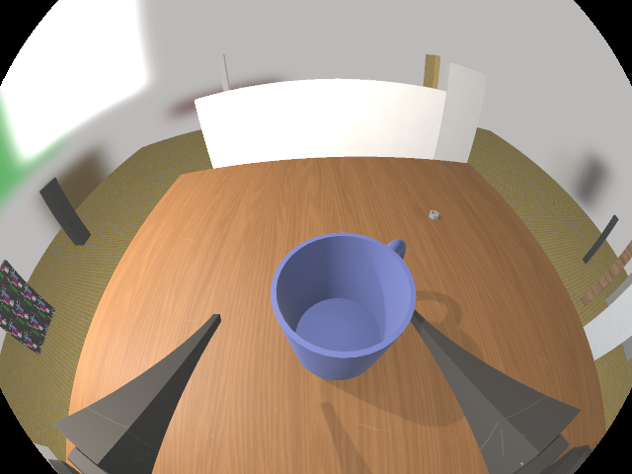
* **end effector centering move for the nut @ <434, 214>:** right by 170 mm; up by 40 mm
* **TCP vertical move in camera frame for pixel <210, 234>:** up
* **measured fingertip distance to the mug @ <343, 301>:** 84 mm
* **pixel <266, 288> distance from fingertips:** 108 mm
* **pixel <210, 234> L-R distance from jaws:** left by 137 mm
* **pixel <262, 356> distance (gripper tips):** 86 mm
